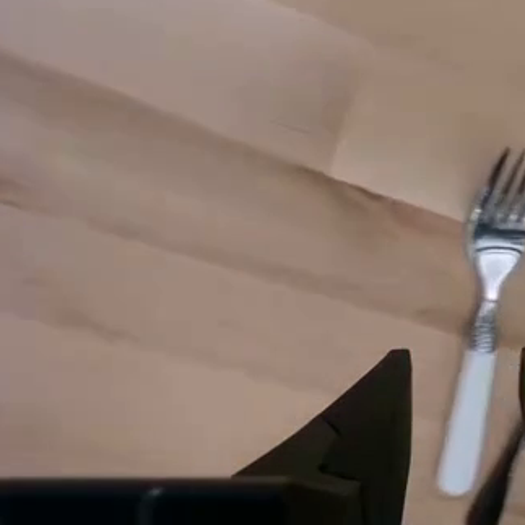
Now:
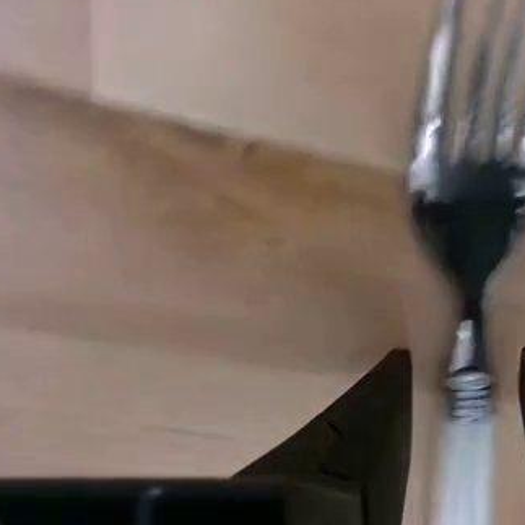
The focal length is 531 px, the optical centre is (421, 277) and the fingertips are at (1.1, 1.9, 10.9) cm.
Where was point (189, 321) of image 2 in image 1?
[346, 282]
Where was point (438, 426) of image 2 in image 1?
[463, 353]
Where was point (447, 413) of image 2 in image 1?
[469, 346]
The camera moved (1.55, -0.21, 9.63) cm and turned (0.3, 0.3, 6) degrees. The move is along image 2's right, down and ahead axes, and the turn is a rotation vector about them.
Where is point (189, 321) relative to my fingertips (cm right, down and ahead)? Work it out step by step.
Same point in image 1: (346, 282)
Lens distortion: small
With the camera's turn undone = (346, 282) rotated by (-0.3, -0.3, -6) degrees = (344, 293)
Shift in x = 344 - 189 = 155 px
Pixels from centre = 344 - 421 = -77 px
Depth = (focal length · move right - pixels from centre · move ahead) / shift = (531 · 1.55 - (-77) · 9.63) / 155 = (823.05 - (-741.51)) / 155 = 1564.56 / 155 = 10.1 cm
Right of the camera = (x - centre x) · depth / focal length = (189 - 421) · 10.1 / 531 = -4.4 cm
Down from the camera = (y - centre y) · depth / focal length = (321 - 277) · 10.1 / 531 = 0.8 cm
Offset = (right, down, depth) - fingertips = (-4.4, 0.8, 10.1) - (1.1, 1.9, 10.9) = (-5.5, -1.1, -0.8) cm
Between the fingers? no
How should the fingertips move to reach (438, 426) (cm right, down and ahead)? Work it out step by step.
Same point in image 1: (463, 353)
Lens distortion: small
With the camera's turn undone = (463, 353) rotated by (-0.3, -0.3, -6) degrees = (468, 351)
Shift in y = 351 - 426 = -75 px
Pixels from centre = 351 - 277 = 74 px
Depth = (focal length · move down - pixels from centre · move ahead) / shift = (531 · (-0.21) - 74 · 9.63) / (-75) = (-111.51 - 712.62) / (-75) = -824.13 / (-75) = 11.0 cm
Right of the camera = (x - centre x) · depth / focal length = (438 - 421) · 11.0 / 531 = 0.4 cm
Down from the camera = (y - centre y) · depth / focal length = (426 - 277) · 11.0 / 531 = 3.1 cm
Offset = (right, down, depth) - fingertips = (0.4, 3.1, 11.0) - (1.1, 1.9, 10.9) = (-0.7, 1.2, 0.1) cm
Between the fingers? maybe
